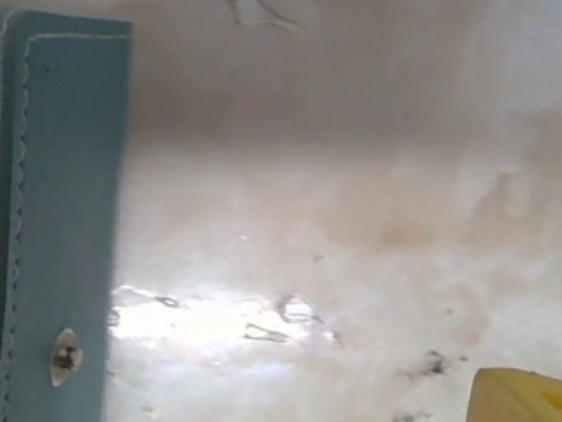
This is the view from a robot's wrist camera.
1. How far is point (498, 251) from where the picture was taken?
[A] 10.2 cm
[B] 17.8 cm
[B]
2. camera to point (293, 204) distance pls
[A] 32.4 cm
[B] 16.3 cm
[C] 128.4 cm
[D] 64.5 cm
[B]
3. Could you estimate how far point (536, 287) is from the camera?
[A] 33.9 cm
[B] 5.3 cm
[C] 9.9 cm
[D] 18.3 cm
[D]
